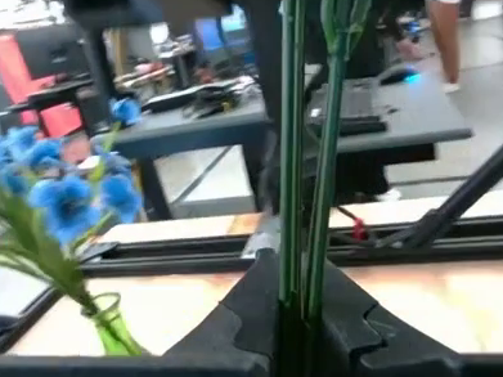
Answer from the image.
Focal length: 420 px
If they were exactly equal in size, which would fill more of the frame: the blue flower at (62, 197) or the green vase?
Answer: The blue flower
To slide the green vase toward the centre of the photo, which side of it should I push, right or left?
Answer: Left
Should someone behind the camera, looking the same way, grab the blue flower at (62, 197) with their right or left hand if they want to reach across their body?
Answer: Right
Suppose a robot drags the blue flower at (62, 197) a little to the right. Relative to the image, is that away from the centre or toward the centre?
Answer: Toward the centre
